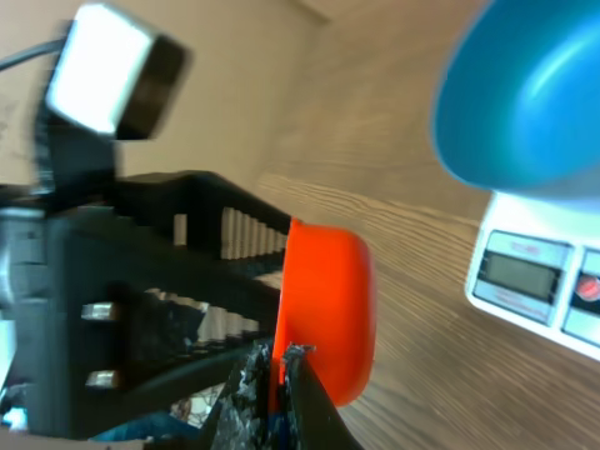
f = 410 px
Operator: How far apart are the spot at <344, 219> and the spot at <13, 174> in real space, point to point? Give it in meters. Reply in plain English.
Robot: The distance separating the spot at <344, 219> and the spot at <13, 174> is roughly 0.631 m.
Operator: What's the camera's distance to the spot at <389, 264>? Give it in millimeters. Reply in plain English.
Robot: The distance from the camera to the spot at <389, 264> is 451 mm.
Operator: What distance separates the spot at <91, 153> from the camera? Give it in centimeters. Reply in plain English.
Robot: The spot at <91, 153> sits 15.6 cm from the camera.
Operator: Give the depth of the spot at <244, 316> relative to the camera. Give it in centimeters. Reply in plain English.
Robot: In camera coordinates, the spot at <244, 316> has a depth of 12.3 cm.
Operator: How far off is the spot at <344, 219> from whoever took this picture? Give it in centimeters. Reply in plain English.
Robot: From the lens, the spot at <344, 219> is about 56.8 cm away.
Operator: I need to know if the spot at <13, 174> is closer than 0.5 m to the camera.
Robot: No
